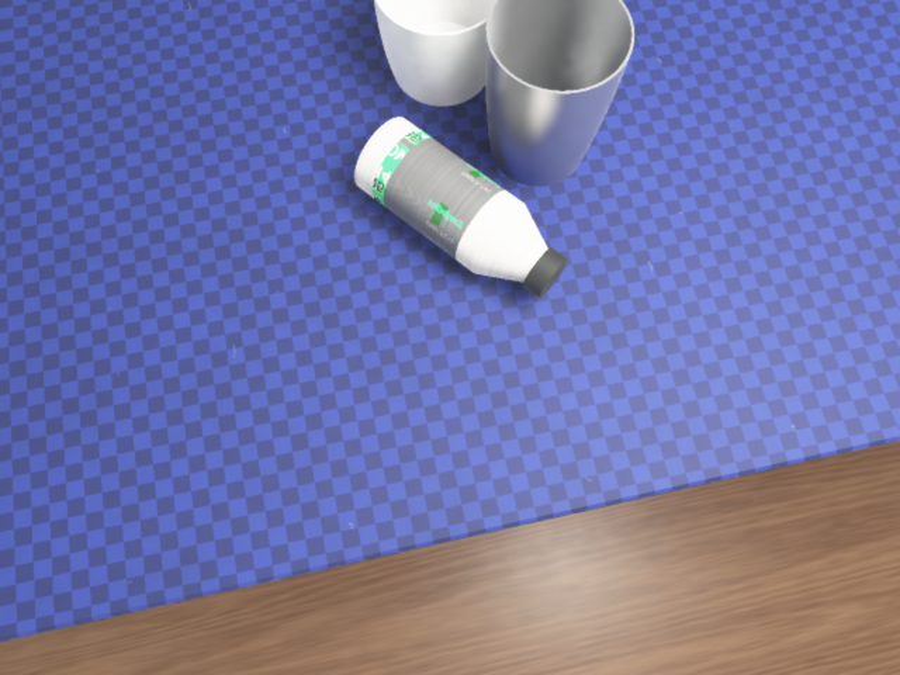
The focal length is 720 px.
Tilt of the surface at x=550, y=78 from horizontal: 84°
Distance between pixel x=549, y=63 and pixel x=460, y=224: 13.5 cm
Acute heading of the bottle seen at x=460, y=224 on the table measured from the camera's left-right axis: 39°
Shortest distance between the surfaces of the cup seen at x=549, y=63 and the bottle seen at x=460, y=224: 2.2 cm
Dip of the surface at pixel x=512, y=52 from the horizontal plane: 86°
